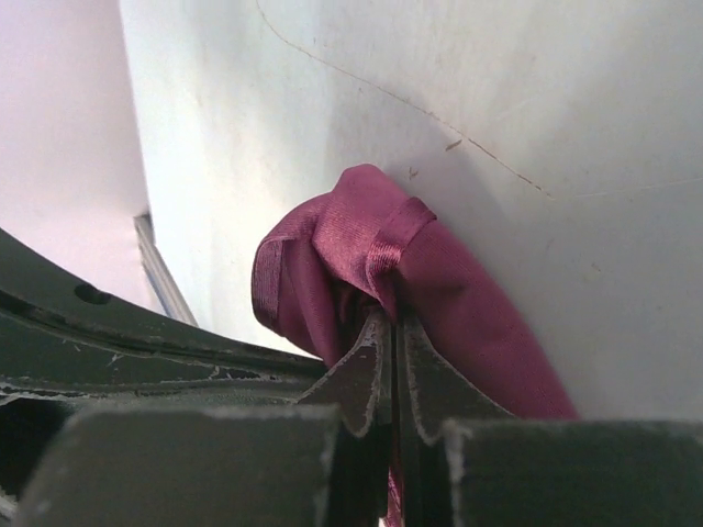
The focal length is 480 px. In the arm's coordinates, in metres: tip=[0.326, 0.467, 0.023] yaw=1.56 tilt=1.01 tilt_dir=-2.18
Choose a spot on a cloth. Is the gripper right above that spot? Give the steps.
Cloth: pixel (359, 251)
Where the gripper would land: (395, 317)
Error right in the picture ≈ 0.005 m, ignoring height (the point only appears left of the landing spot because of the viewpoint)
Error up in the picture ≈ 0.027 m
Picture right, in the arm's axes = (cos(yaw), sin(yaw)) = (cos(1.56), sin(1.56)) = (0.011, 1.000)
Picture up, in the arm's axes = (-sin(yaw), cos(yaw)) = (-1.000, 0.011)
Move = error right × picture right + error up × picture up = 0.005 × (0.011, 1.000) + 0.027 × (-1.000, 0.011) = (-0.027, 0.005) m
Goal = tip + move = (0.326, 0.467) + (-0.027, 0.005) = (0.299, 0.472) m
Distance to move = √((-0.027)² + 0.005²) = 0.027 m
Lined up (within 0.02 m)? 0.027 ≥ 0.02, so no
